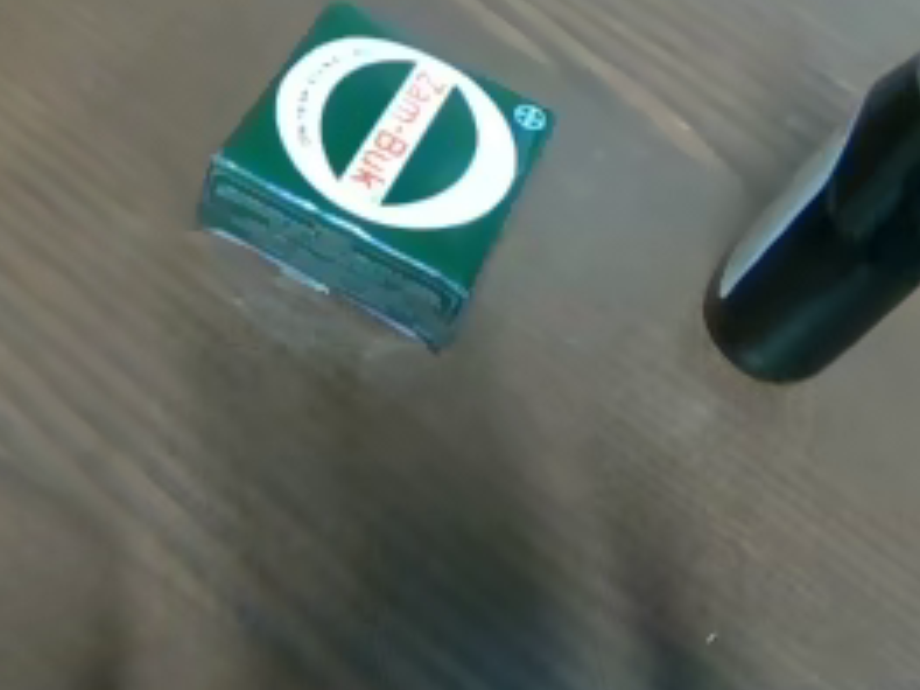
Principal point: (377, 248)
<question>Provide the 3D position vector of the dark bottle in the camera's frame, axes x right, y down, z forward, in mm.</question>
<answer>(104, -11, 233)</answer>
